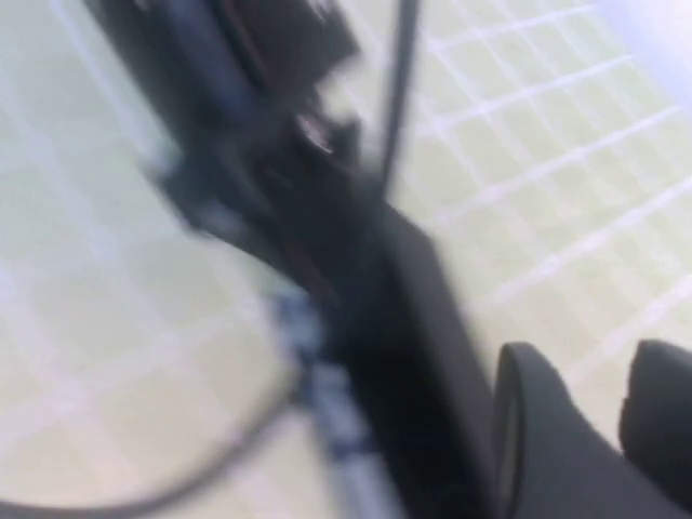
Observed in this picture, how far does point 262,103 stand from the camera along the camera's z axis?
7.35 inches

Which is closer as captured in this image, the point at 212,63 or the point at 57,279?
the point at 212,63

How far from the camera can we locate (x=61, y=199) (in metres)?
0.265

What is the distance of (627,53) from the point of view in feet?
1.538

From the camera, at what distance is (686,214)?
397 millimetres

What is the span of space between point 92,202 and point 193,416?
0.098 meters

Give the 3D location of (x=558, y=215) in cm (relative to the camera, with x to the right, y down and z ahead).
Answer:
(11.6, -3.1, 35.7)

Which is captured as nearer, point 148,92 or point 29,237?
point 148,92

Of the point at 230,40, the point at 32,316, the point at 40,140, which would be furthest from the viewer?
the point at 40,140

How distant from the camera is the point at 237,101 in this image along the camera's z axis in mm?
185

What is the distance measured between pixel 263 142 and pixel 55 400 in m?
0.119

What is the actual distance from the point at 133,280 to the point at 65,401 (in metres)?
0.053

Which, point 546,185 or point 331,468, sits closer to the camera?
point 331,468

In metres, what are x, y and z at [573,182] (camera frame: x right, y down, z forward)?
(0.131, -0.052, 0.377)

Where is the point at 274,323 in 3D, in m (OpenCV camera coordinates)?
(-0.029, 0.021, 0.270)

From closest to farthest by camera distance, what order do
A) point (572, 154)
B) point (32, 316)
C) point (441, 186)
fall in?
point (32, 316) → point (441, 186) → point (572, 154)

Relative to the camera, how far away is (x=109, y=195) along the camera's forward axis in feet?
0.897

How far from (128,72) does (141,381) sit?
0.150 metres

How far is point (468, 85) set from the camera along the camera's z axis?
38.8 centimetres

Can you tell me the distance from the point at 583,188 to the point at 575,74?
10.1cm

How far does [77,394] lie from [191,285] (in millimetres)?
60

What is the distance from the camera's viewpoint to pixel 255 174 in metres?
0.190

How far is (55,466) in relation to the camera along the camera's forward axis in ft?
0.720
